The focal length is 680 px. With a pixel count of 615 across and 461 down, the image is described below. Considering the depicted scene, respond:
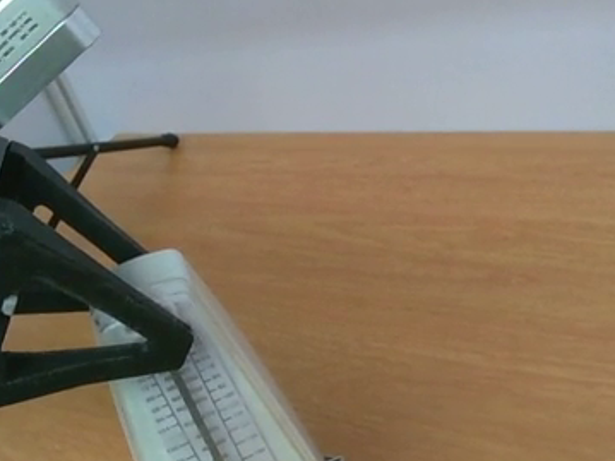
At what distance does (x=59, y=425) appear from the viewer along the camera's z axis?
19.27 inches

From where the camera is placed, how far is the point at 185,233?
0.680m

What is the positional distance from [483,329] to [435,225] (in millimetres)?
139

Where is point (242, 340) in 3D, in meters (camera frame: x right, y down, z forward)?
(-0.026, 0.044, 0.268)

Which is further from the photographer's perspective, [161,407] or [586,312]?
[586,312]

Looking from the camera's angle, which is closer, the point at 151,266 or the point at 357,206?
the point at 151,266

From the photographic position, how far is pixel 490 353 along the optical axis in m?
0.437

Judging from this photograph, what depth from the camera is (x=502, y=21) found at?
62.5cm

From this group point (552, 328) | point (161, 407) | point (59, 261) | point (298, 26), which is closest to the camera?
point (59, 261)

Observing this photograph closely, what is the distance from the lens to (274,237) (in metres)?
0.630

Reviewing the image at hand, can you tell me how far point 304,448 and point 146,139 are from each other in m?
0.633

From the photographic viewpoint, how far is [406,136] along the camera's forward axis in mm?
727

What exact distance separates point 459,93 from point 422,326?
0.301m

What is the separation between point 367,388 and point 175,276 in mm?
229

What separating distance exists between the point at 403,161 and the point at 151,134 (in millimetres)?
402

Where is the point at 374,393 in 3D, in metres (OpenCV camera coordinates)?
(0.044, 0.107, 0.436)

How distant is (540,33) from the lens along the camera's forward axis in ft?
2.017

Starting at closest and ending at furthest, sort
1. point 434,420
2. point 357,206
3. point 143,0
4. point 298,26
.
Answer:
point 434,420 → point 357,206 → point 298,26 → point 143,0

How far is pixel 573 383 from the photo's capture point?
1.312 ft

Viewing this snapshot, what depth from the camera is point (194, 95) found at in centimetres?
85.9

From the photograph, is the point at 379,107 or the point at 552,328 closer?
the point at 552,328

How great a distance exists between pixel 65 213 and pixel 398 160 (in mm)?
470

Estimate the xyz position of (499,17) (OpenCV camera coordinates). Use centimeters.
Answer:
(17.4, -19.2, 62.6)
